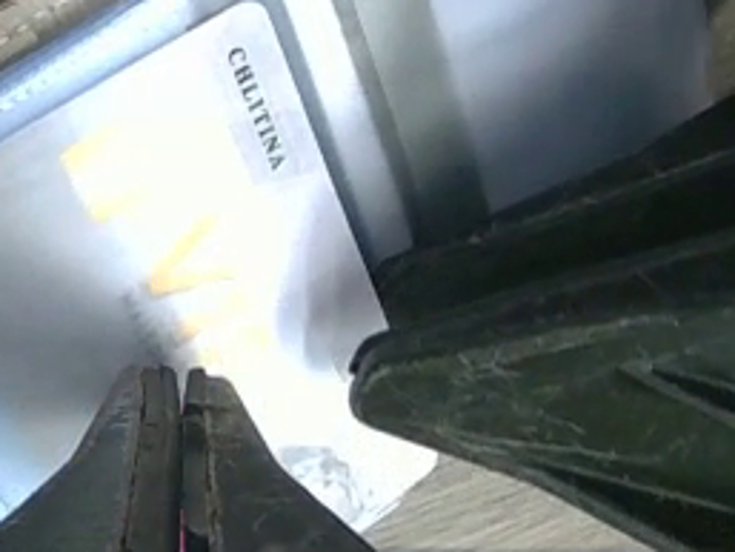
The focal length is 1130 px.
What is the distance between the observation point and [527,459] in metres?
0.16

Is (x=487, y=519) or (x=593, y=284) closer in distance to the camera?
(x=593, y=284)

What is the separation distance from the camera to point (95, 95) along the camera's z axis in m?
0.13

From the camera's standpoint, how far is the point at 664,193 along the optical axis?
0.15 meters

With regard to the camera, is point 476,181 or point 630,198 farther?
point 476,181

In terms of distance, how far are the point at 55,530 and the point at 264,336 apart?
7.0 centimetres

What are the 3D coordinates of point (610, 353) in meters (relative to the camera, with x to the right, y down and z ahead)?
(0.029, 0.009, 0.140)

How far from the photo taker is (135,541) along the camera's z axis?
8.7 centimetres

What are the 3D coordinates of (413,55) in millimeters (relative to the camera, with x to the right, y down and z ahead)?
(6, -31, 160)

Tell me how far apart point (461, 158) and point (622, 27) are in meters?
0.03

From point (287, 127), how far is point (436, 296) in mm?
34

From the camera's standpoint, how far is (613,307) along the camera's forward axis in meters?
0.14

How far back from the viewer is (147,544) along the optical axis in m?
0.09

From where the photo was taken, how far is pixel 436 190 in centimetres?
17.1

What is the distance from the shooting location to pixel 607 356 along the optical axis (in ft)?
0.46

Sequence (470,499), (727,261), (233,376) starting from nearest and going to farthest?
(727,261) → (233,376) → (470,499)

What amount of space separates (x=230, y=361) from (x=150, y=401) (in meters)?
0.03

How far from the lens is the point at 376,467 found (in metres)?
0.18

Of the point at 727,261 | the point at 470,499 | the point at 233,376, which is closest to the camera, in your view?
the point at 727,261

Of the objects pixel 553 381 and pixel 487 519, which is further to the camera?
pixel 487 519

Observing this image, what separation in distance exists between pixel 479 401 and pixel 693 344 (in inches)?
1.09

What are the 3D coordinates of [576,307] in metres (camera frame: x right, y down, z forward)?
(0.025, 0.004, 0.141)

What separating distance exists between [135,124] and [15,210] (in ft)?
0.06
